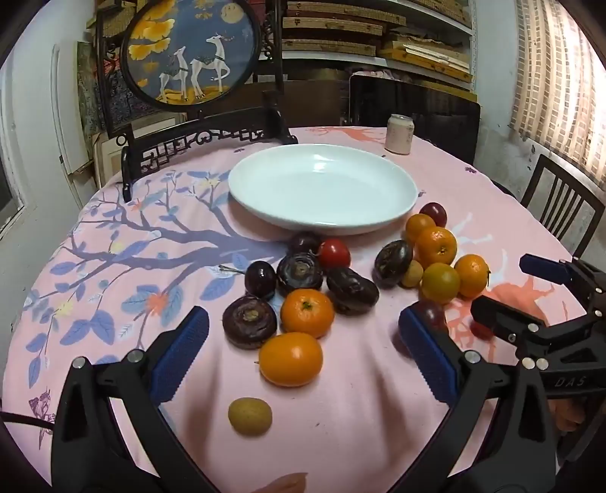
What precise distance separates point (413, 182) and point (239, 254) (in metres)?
0.24

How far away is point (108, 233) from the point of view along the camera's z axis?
25.9cm

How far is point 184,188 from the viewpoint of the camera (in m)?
0.34

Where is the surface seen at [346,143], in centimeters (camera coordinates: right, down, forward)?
(10.5, -23.4, 52.2)

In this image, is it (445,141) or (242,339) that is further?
(445,141)

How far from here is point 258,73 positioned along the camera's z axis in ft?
3.24

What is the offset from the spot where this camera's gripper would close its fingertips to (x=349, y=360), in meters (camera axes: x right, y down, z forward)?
(0.033, 0.049, 0.015)

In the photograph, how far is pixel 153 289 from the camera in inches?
7.40

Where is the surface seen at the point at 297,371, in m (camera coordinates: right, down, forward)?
(-0.003, 0.077, 0.121)

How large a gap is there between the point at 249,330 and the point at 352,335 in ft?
0.25

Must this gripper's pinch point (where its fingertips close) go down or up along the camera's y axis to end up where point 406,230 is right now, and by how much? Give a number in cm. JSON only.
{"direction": "up", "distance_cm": 4.6}

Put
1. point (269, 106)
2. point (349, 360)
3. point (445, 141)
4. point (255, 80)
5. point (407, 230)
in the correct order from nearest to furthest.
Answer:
1. point (349, 360)
2. point (407, 230)
3. point (269, 106)
4. point (255, 80)
5. point (445, 141)

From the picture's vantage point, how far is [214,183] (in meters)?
0.35

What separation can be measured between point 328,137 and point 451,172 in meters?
0.32

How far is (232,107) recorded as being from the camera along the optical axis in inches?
39.97

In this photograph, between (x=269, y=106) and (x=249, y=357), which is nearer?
(x=249, y=357)

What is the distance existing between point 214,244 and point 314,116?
109.7cm

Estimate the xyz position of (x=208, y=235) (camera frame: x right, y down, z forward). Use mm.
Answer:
(-106, -6, 248)

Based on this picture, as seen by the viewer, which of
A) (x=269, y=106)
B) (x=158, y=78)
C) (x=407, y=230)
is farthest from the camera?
(x=269, y=106)

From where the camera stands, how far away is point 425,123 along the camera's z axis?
53.93 inches

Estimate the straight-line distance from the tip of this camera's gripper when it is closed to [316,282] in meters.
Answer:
0.06

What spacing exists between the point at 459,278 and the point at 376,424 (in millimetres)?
138

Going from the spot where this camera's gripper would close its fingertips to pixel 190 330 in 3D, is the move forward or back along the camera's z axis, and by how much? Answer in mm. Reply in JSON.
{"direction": "back", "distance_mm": 40}

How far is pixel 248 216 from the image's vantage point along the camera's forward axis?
0.900 feet

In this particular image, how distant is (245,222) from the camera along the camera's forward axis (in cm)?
26.7

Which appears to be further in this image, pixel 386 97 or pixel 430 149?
pixel 386 97

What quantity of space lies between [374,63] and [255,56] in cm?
96.7
